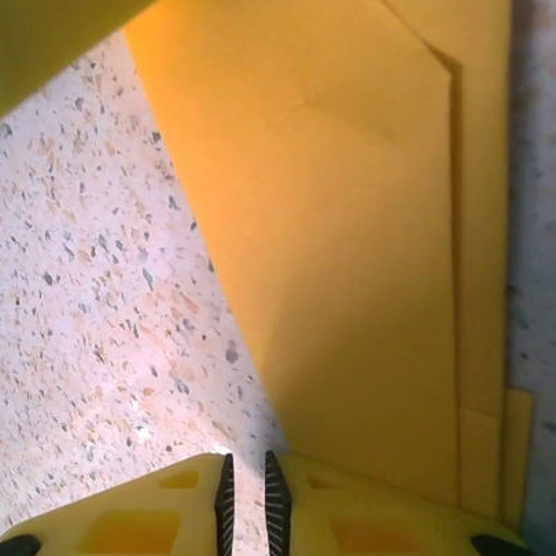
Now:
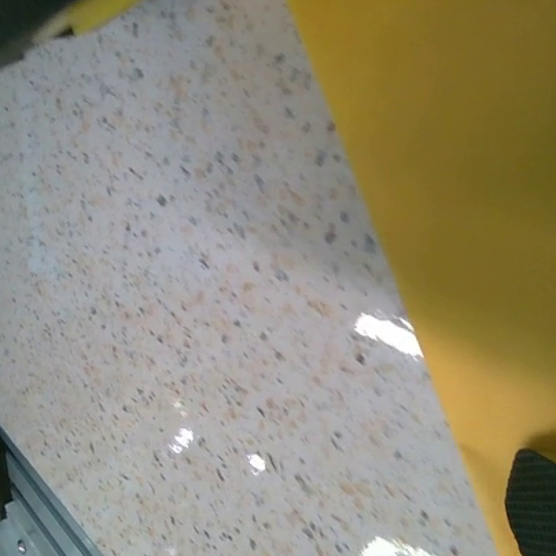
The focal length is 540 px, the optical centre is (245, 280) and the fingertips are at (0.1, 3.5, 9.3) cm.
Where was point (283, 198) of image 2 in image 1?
[175, 300]
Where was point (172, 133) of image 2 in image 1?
[52, 205]
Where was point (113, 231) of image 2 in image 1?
[2, 303]
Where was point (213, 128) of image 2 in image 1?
[93, 206]
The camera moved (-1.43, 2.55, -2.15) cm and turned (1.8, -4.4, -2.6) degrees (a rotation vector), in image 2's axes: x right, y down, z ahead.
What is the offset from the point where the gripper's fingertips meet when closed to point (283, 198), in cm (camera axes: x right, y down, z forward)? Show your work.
In image 1: (175, 300)
Lens distortion: small
Corrected for the turn = (175, 300) rotated by (-1.8, 4.4, 2.6) degrees = (216, 315)
Disparity in y = 315 - 198 = 117 px
Pixels from centre = 315 - 280 = 35 px
Depth = (focal length × move down - pixels from centre × move ahead) / disparity = (540 × 2.55 - 35 × (-2.15)) / 117 = (1377 - (-75.25)) / 117 = 1452.25 / 117 = 12.4 cm
Right of the camera = (x - centre x) × depth / focal length = (283 - 245) × 12.4 / 540 = 0.9 cm
Down from the camera = (y - centre y) × depth / focal length = (198 - 280) × 12.4 / 540 = -1.9 cm
From the fingertips = (right, down, depth) - fingertips = (0.9, -1.9, 12.4) - (0.1, 3.5, 9.3) = (0.8, -5.4, 3.1) cm
Between the fingers? no
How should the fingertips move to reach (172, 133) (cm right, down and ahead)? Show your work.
In image 1: (52, 205)
Lens distortion: small
Corrected for the turn = (52, 205) rotated by (-1.8, 4.4, 2.6) degrees = (101, 216)
Disparity in y = 216 - 133 = 83 px
Pixels from centre = 216 - 280 = -64 px
Depth = (focal length × move down - pixels from centre × move ahead) / disparity = (540 × 2.55 - (-64) × (-2.15)) / 83 = (1377 - 137.6) / 83 = 1239.4 / 83 = 14.9 cm
Right of the camera = (x - centre x) × depth / focal length = (172 - 245) × 14.9 / 540 = -2.0 cm
Down from the camera = (y - centre y) × depth / focal length = (133 - 280) × 14.9 / 540 = -4.1 cm
From the fingertips = (right, down, depth) - fingertips = (-2.0, -4.1, 14.9) - (0.1, 3.5, 9.3) = (-2.1, -7.6, 5.6) cm
Between the fingers? no
